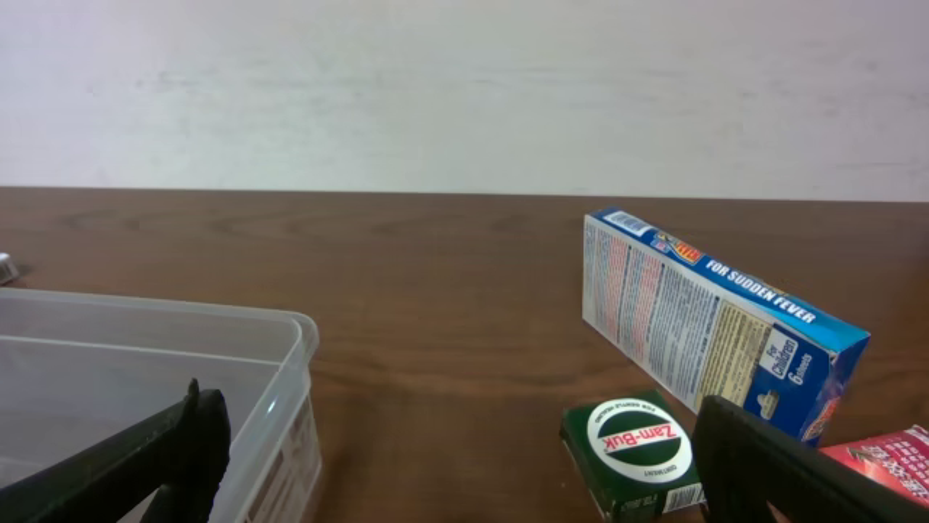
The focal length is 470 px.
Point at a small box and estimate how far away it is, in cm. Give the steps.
Pixel: (727, 339)
Opposite edges: (584, 273), (837, 399)
Size in pixels = √((837 - 584)² + (399 - 273)²) = 283 px
Actual size ≈ 17.1 cm
Distance = focal length × actual size / size in pixels = 470 × 17.1 / 283 = 28.4 cm
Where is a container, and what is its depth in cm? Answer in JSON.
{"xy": [105, 355], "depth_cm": 26.9}
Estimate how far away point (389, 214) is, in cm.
56.3
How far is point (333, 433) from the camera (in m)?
0.298
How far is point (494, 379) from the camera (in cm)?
33.5
